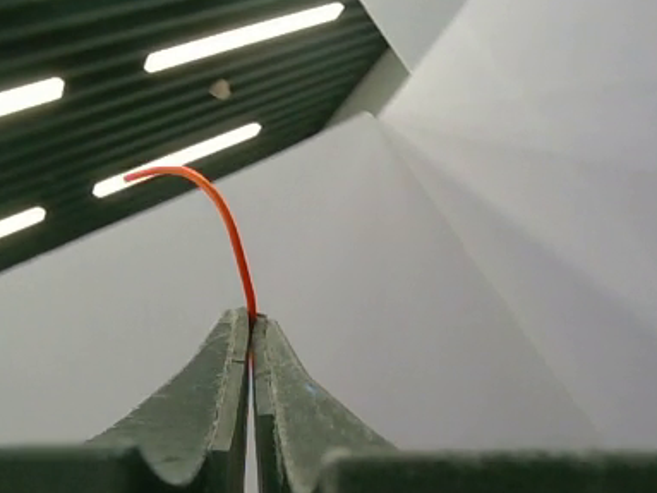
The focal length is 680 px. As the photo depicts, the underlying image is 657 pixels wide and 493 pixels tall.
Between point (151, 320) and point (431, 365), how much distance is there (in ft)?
1.150

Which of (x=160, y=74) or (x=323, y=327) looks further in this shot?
(x=160, y=74)

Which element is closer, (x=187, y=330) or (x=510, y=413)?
(x=187, y=330)

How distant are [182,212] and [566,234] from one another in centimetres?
47.6

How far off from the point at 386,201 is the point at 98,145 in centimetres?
215.7

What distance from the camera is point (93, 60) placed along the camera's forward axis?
7.587 ft

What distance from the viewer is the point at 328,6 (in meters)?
3.059

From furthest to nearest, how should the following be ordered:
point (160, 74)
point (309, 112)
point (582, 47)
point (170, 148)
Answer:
1. point (309, 112)
2. point (170, 148)
3. point (160, 74)
4. point (582, 47)

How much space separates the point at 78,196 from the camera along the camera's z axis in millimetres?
3000

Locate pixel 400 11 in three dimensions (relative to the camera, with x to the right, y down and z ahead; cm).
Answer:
(16.2, -53.9, 156.6)

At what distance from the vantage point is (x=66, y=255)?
69.4 centimetres

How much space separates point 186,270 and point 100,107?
2024mm

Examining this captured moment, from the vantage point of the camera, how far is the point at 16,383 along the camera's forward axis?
610mm

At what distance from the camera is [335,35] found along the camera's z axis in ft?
11.328

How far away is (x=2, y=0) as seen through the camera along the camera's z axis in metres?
1.787

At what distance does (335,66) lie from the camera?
3.751 m

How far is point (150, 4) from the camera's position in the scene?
7.268 feet

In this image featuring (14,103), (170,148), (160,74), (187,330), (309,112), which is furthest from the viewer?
(309,112)

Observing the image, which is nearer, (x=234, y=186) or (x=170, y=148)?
(x=234, y=186)

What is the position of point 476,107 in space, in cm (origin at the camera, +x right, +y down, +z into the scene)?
(18.9, -18.0, 89.7)

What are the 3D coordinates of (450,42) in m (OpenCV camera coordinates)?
(0.155, -0.263, 0.888)

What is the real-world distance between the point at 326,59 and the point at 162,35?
4.232ft

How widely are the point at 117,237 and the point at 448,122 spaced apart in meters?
0.473
